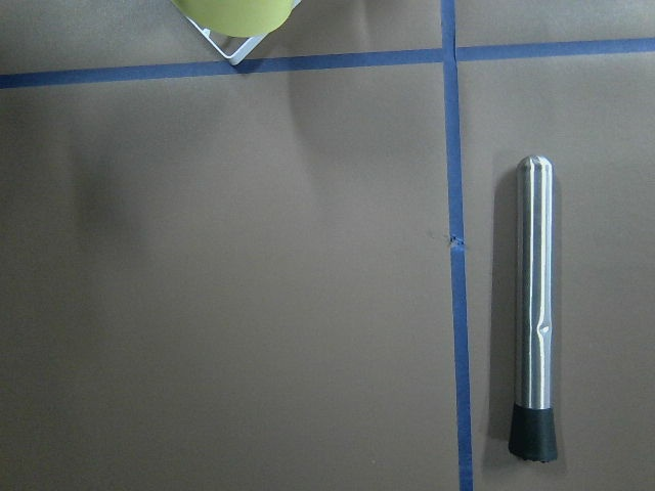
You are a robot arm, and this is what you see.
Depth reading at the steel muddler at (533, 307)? 335 millimetres
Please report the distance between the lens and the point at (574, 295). 341 millimetres
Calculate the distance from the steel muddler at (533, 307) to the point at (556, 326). 26 millimetres
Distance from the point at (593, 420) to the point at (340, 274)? 211 millimetres
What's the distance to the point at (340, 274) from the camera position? 345 millimetres
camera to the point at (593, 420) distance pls 343 millimetres
